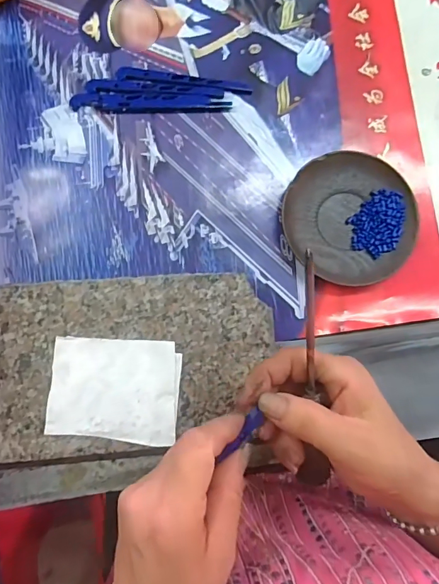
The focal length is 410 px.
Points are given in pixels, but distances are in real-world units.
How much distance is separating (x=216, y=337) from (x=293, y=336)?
0.071m

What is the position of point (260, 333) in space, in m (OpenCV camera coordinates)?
(0.033, 0.033, 0.332)

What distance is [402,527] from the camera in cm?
28.9

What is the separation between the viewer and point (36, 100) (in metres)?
0.354

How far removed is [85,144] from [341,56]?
24.9 cm

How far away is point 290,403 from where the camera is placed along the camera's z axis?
0.802 ft

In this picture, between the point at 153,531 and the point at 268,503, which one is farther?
the point at 268,503

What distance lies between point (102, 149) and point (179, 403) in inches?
8.97

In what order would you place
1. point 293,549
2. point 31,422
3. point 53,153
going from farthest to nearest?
point 53,153 > point 31,422 > point 293,549

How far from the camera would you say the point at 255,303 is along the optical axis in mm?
333

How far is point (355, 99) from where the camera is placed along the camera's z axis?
1.218 ft

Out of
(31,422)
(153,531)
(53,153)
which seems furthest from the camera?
(53,153)

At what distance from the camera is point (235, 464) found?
0.252 metres

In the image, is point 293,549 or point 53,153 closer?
point 293,549

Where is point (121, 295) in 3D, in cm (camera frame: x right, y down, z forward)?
(-7.8, 0.2, 32.6)

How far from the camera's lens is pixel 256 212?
36.0 cm

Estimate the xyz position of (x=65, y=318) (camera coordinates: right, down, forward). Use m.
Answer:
(-0.121, 0.020, 0.323)

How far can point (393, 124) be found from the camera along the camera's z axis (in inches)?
14.64

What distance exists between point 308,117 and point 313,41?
0.074m

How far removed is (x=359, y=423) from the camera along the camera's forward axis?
0.244 metres

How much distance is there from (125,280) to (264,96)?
0.689 feet

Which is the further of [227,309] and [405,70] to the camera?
[405,70]

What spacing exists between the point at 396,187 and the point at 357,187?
0.107 feet
